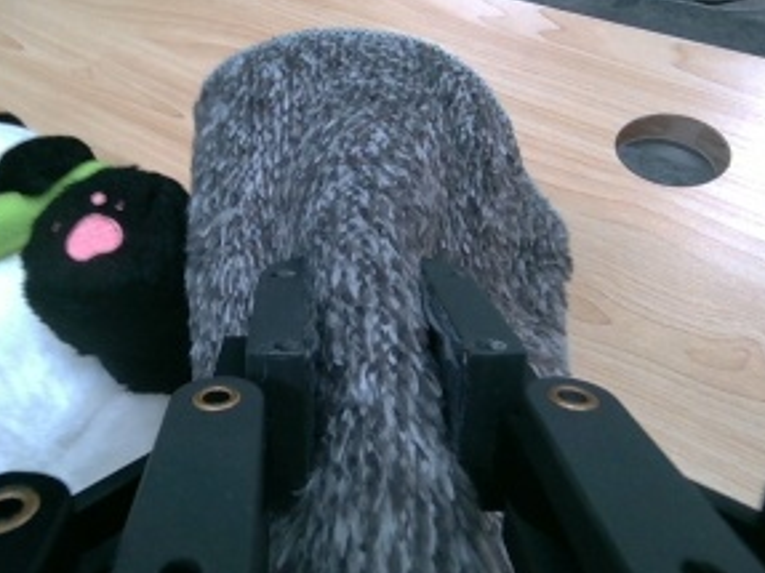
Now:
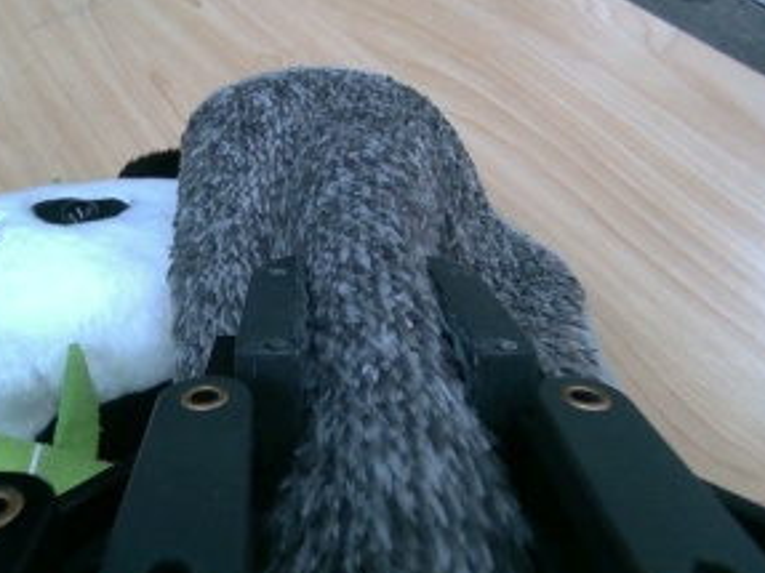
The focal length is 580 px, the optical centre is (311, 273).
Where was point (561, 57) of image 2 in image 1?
[307, 10]
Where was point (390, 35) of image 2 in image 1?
[175, 30]
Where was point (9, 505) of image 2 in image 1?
on the gripper
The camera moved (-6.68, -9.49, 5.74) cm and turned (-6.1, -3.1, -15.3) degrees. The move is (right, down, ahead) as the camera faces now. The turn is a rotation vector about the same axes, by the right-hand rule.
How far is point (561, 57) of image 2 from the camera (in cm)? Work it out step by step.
Same point in image 1: (307, 10)
Lens distortion: small
Without the rotation = (307, 10) rotated by (6.1, 3.1, 15.3) degrees = (421, -56)
Disparity in x = 421 - 561 = -140 px
Pixels from centre = 421 - 311 = 110 px
Depth = (focal length · move right - pixels from centre · move ahead) / disparity = (580 · (-6.68) - 110 · 5.74) / (-140) = (-3874.4 - 631.4) / (-140) = -4505.8 / (-140) = 32.2 cm
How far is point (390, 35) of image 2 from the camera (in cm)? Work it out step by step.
Same point in image 1: (175, 30)
Lens distortion: small
Without the rotation = (175, 30) rotated by (6.1, 3.1, 15.3) degrees = (281, -68)
Disparity in x = 281 - 390 = -109 px
Pixels from centre = 281 - 311 = -30 px
Depth = (focal length · move right - pixels from centre · move ahead) / disparity = (580 · (-6.68) - (-30) · 5.74) / (-109) = (-3874.4 - (-172.2)) / (-109) = -3702.2 / (-109) = 34.0 cm
